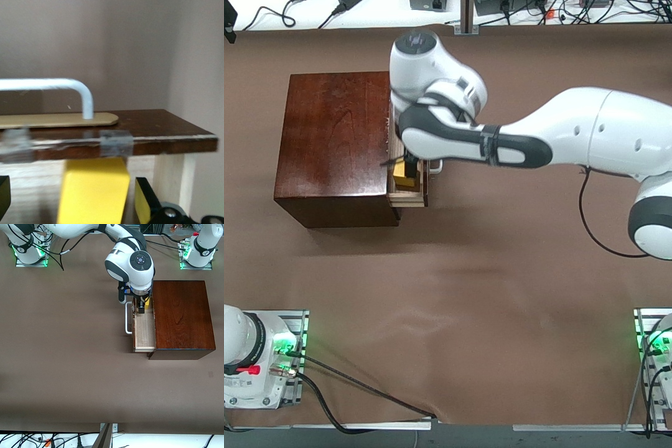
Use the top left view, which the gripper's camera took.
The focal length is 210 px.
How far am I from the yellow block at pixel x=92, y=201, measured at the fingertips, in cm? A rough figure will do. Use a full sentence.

The straight-line distance between the gripper tips and the yellow block at pixel x=92, y=201 is 2 centimeters.

